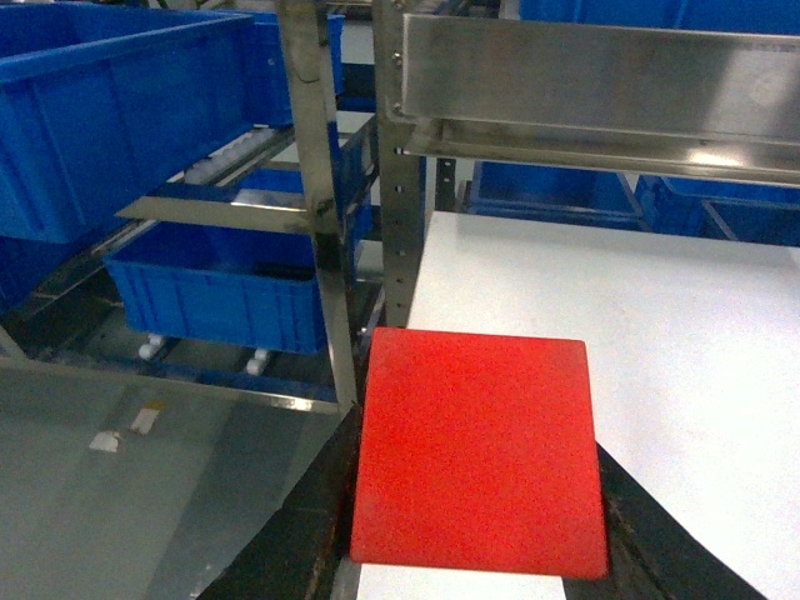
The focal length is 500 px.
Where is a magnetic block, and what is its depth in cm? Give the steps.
Position in the image: (479, 474)
Opposite edges: (362, 444), (596, 460)
Span in pixels = √((596 − 362)² + (460 − 444)²) = 235 px
Real span ≈ 3.5 cm
Distance = focal length × real span / span in pixels = 500 × 3.5 / 235 = 7.4 cm
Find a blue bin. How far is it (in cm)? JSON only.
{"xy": [118, 96], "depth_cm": 52.6}
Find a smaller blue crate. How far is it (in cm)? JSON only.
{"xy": [265, 68], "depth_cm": 82.1}
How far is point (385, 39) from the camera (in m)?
0.485
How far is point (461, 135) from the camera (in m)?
0.433
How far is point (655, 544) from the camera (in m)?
0.065
